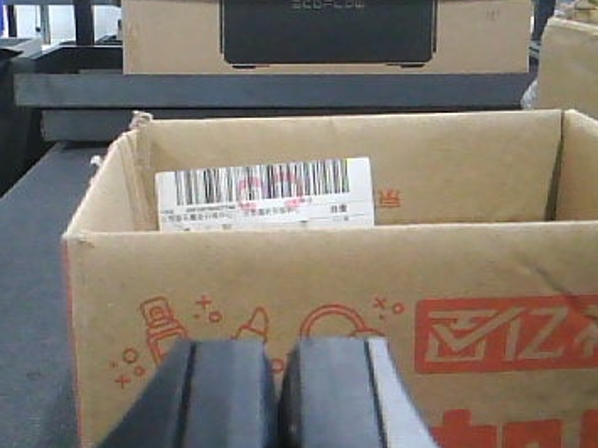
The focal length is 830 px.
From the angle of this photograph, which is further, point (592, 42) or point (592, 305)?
point (592, 42)

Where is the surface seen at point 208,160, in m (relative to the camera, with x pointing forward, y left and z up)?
(0.380, 0.042, 0.029)

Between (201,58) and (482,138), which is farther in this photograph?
(201,58)

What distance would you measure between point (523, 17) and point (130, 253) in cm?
78.0

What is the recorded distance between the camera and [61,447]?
391mm

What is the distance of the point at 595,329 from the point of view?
25.6 cm

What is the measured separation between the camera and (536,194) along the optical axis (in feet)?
1.310

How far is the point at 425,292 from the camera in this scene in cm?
24.9

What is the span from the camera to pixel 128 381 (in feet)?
0.857

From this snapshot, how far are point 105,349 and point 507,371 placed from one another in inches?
4.78

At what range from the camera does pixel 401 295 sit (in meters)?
0.249

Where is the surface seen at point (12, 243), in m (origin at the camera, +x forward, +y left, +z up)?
(0.638, 0.221, -0.015)

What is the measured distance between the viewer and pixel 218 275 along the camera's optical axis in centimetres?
24.8

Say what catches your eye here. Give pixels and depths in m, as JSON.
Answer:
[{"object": "printed carton", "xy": [551, 327], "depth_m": 0.255}]

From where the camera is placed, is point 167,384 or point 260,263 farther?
point 260,263

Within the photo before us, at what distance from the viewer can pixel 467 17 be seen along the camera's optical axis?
0.912m

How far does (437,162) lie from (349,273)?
0.158 metres

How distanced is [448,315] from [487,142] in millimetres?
159
